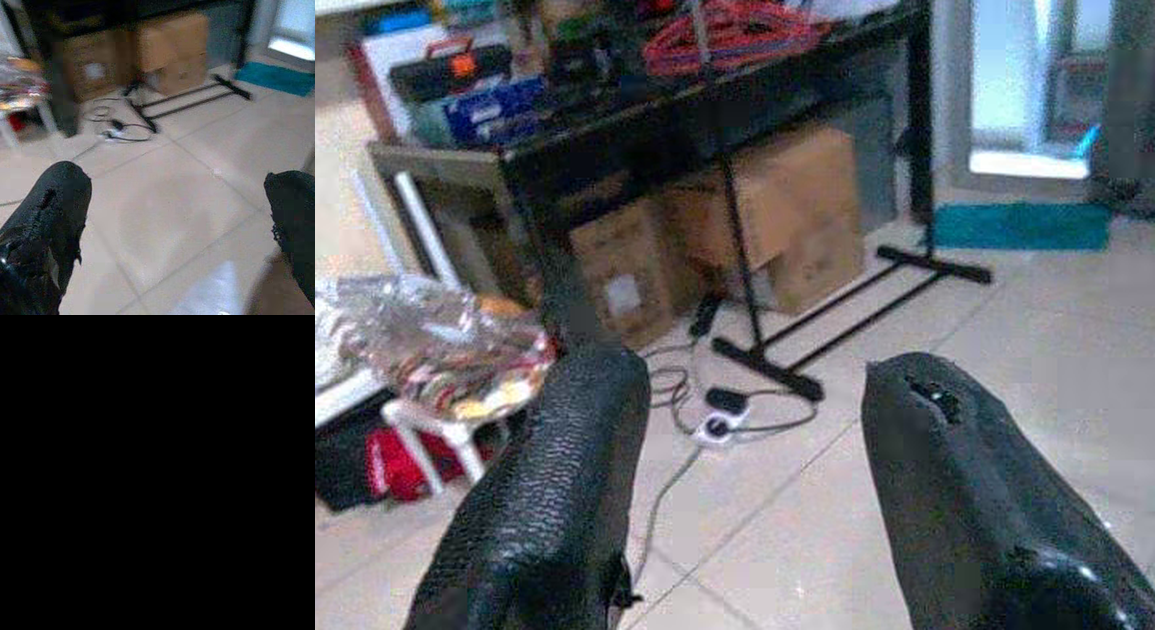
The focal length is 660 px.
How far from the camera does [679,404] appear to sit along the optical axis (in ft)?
4.870

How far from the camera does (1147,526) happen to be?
3.364ft

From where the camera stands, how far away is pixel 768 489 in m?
1.216

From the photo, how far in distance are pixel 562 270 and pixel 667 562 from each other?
0.564 meters

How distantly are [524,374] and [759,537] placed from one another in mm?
518

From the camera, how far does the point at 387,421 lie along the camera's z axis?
132.9cm

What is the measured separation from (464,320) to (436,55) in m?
0.722

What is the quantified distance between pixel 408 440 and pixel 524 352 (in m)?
0.325

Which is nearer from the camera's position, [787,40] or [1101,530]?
[1101,530]

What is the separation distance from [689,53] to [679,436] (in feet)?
2.504

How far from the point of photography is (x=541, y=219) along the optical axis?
3.847ft

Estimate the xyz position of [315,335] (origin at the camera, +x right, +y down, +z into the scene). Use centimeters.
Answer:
(-86.1, 4.3, 130.6)

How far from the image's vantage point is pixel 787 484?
122.0cm

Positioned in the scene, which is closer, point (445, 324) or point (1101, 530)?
point (1101, 530)

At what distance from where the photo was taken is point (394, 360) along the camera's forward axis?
1.155 metres

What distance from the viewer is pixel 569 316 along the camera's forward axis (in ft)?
4.123

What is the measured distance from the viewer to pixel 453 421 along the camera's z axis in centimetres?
115.0

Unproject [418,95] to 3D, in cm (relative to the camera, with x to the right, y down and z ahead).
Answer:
(-67.4, -46.9, 137.6)

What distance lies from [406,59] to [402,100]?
10.1 centimetres

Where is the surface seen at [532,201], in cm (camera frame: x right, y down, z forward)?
(-35.4, -19.9, 113.8)
